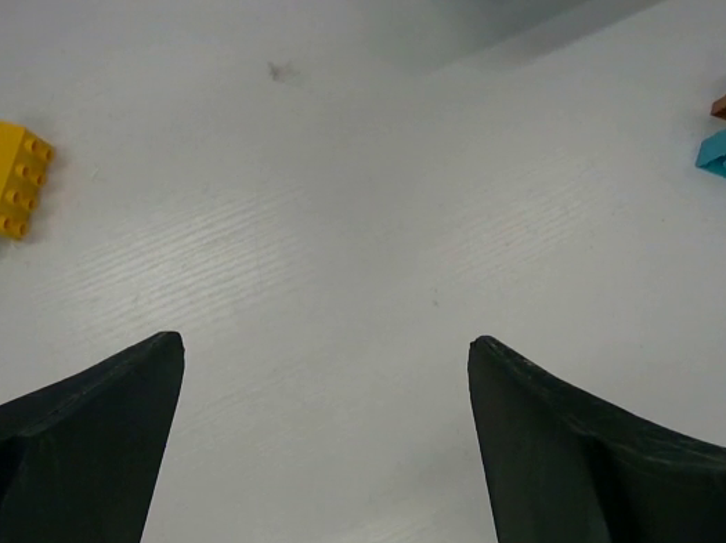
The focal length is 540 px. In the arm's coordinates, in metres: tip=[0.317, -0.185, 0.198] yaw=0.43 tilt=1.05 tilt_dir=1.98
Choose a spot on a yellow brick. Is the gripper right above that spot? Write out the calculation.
Yellow brick: at (2, 201)
Where the gripper would land: (317, 362)
Gap right in the picture ≈ -0.182 m
Gap up in the picture ≈ 0.088 m
Picture right, in the arm's axes = (cos(yaw), sin(yaw)) = (cos(0.43), sin(0.43)) = (0.909, 0.417)
Picture up, in the arm's axes = (-sin(yaw), cos(yaw)) = (-0.417, 0.909)
Move = gap right · picture right + gap up · picture up = -0.182 · (0.909, 0.417) + 0.088 · (-0.417, 0.909) = (-0.202, 0.004) m
Target = tip + move = (0.317, -0.185) + (-0.202, 0.004) = (0.115, -0.181) m
Length of the move = √((-0.202)² + 0.004²) = 0.202 m
Lined up (within 0.02 m)? 0.202 ≥ 0.02, so no
